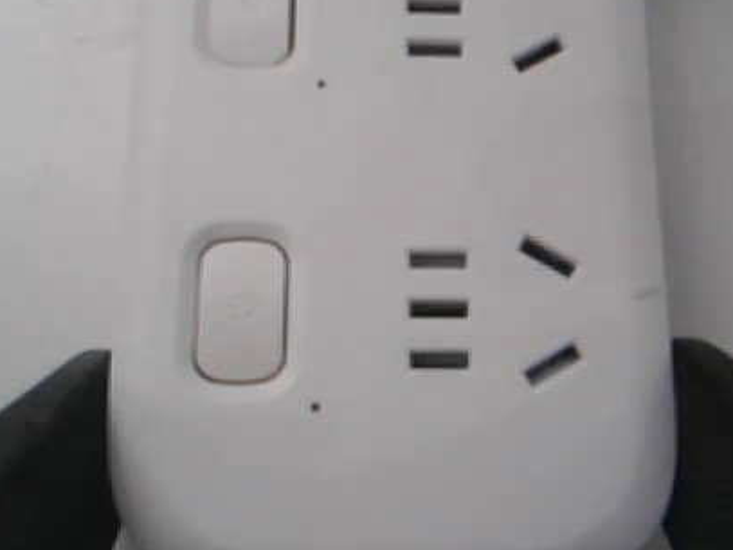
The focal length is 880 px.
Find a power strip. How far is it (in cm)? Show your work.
Position in the image: (391, 356)
Endpoints: (130, 201), (654, 201)
Size in the image = 654 - 130 = 524 px
Real size ≈ 6.4 cm
Distance = focal length * real size / size in the image = 880 * 6.4 / 524 = 10.7 cm
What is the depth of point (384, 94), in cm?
10.9
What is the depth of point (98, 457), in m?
0.11
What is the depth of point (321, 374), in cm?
10.0
